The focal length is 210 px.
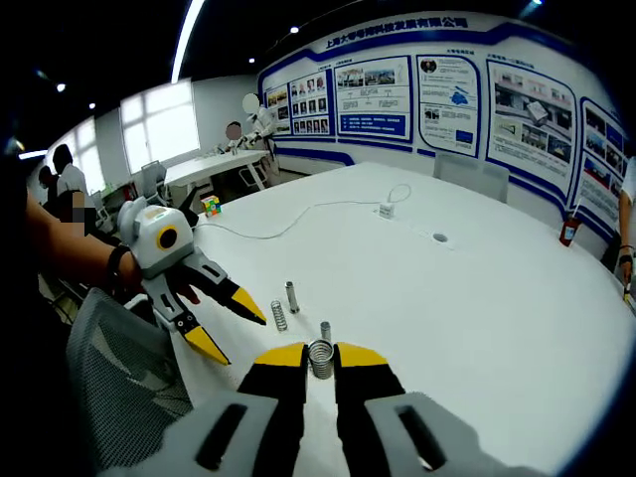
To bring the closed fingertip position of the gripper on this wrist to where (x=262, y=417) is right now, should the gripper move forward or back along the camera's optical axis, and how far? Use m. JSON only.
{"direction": "back", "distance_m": 0.082}

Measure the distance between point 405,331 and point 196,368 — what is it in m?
0.310

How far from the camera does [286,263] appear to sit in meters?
0.421

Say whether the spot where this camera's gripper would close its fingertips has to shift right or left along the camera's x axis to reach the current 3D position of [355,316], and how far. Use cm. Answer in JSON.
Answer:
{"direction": "right", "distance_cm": 4.7}

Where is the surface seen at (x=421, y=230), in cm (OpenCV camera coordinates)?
(25.9, -4.2, 50.0)

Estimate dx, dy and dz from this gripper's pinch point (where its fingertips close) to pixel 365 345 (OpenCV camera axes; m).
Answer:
(0.055, 0.073, 0.134)

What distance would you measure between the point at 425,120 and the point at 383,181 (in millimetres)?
1505

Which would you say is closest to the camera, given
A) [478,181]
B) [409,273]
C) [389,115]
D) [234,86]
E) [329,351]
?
[329,351]

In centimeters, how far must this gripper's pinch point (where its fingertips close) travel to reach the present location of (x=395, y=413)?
8.4

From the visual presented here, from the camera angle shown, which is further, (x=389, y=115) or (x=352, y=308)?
(x=389, y=115)

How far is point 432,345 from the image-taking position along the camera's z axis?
0.242 m

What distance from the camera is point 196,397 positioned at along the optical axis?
18.7 cm

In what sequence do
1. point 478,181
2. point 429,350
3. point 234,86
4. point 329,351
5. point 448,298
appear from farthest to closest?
point 234,86 → point 478,181 → point 448,298 → point 429,350 → point 329,351

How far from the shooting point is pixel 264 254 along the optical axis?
0.452 meters

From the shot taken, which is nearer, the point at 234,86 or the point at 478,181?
the point at 478,181

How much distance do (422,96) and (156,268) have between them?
2.362 metres

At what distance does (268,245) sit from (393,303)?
0.997 ft

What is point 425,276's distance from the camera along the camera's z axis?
36.0cm

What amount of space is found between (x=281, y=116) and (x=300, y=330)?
13.581 ft

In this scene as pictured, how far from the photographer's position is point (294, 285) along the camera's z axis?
0.367 m

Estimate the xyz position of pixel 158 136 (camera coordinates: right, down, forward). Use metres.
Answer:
(-3.150, -2.120, 2.707)

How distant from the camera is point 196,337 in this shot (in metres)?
0.158

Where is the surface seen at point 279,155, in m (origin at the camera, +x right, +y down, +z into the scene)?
(-0.897, -1.940, 4.127)

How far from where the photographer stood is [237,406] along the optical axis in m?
0.046

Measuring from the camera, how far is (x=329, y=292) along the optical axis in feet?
1.144

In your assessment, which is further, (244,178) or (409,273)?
(244,178)

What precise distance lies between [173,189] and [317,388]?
114.30 inches
